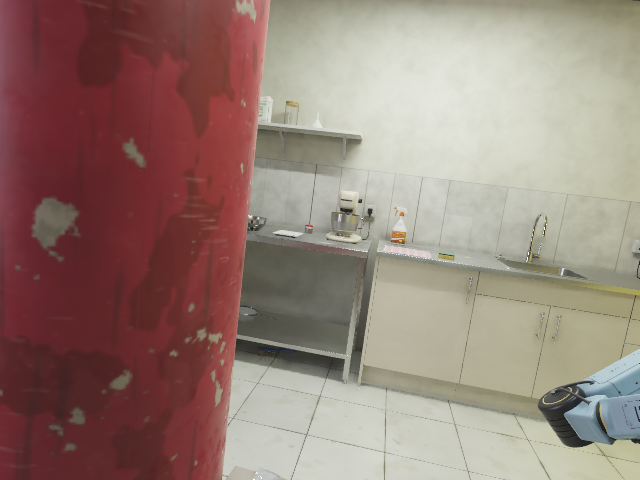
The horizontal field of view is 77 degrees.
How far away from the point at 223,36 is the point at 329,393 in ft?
7.283

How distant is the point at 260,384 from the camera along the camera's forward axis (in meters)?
2.502

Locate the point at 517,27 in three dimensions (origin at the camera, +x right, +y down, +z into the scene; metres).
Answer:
(1.352, -1.455, 2.753)

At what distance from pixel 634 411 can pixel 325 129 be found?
2.434 meters

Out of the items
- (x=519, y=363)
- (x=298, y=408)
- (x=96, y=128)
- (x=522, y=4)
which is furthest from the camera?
(x=522, y=4)

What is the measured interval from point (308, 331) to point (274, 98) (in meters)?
1.785

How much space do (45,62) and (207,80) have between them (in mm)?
242

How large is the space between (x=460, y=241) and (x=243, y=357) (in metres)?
1.785

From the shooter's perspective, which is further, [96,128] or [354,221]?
[354,221]

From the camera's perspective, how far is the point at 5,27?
593mm

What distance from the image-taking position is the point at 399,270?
8.202 ft

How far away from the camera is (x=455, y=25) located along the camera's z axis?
2.818 m

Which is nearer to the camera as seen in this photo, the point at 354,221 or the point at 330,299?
the point at 354,221

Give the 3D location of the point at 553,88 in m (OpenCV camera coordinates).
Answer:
(1.601, -1.039, 2.758)

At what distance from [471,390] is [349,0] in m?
2.827

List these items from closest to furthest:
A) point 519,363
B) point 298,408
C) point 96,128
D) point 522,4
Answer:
point 96,128, point 298,408, point 519,363, point 522,4

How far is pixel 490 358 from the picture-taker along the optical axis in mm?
2465

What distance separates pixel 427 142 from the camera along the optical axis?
2939 millimetres

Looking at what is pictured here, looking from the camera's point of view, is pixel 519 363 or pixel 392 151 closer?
pixel 519 363

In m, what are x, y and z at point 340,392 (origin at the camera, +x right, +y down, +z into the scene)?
(0.129, 0.958, 2.527)

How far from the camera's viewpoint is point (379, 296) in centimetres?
254.0

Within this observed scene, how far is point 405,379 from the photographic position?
2639 mm

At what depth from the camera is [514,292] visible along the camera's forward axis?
2.397 metres
